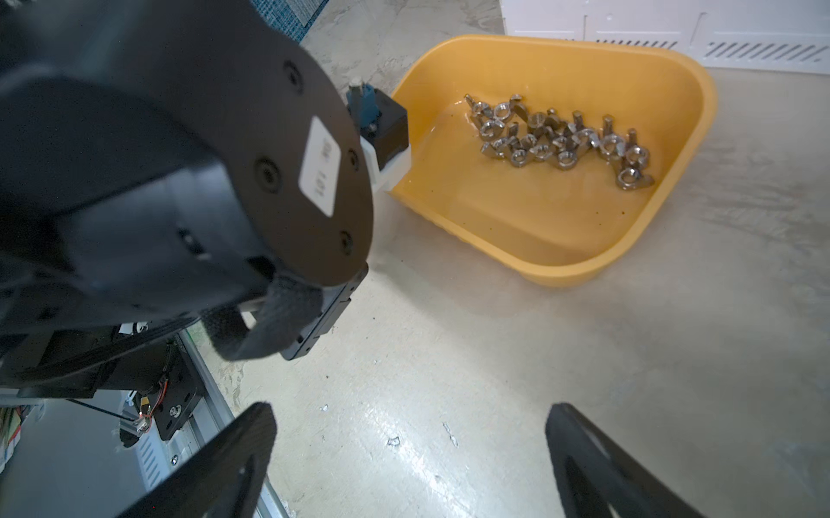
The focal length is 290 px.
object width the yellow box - 168 mm
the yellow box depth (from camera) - 247 mm
